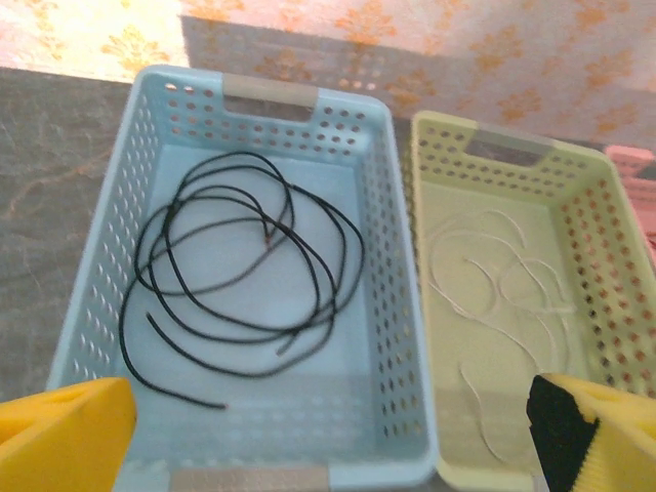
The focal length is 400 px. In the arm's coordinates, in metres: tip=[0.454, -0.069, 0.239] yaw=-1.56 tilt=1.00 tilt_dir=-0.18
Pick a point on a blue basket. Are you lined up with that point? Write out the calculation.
Blue basket: at (344, 420)
Going straight down, the gripper lands at: (246, 449)
Gap right in the picture ~ 0.070 m
Gap up in the picture ~ 0.020 m
Picture right, in the arm's axes = (cos(yaw), sin(yaw)) = (cos(-1.56), sin(-1.56)) = (0.011, -1.000)
Picture up, in the arm's axes = (-sin(yaw), cos(yaw)) = (1.000, 0.011)
Move = gap right * picture right + gap up * picture up = 0.070 * (0.011, -1.000) + 0.020 * (1.000, 0.011) = (0.021, -0.070) m
Target = tip + move = (0.454, -0.069) + (0.021, -0.070) = (0.475, -0.139) m
Length of the move = sqrt(0.021**2 + (-0.070)**2) = 0.073 m
Lined up (within 0.02 m)? 0.073 >= 0.02, so no
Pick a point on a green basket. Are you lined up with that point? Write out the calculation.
Green basket: at (559, 190)
Going straight down, the gripper lands at: (246, 449)
Gap right in the picture ~ 0.305 m
Gap up in the picture ~ 0.249 m
Picture right, in the arm's axes = (cos(yaw), sin(yaw)) = (cos(-1.56), sin(-1.56)) = (0.011, -1.000)
Picture up, in the arm's axes = (-sin(yaw), cos(yaw)) = (1.000, 0.011)
Move = gap right * picture right + gap up * picture up = 0.305 * (0.011, -1.000) + 0.249 * (1.000, 0.011) = (0.252, -0.302) m
Target = tip + move = (0.454, -0.069) + (0.252, -0.302) = (0.706, -0.371) m
Length of the move = sqrt(0.252**2 + (-0.302)**2) = 0.393 m
Lined up (within 0.02 m)? 0.393 >= 0.02, so no
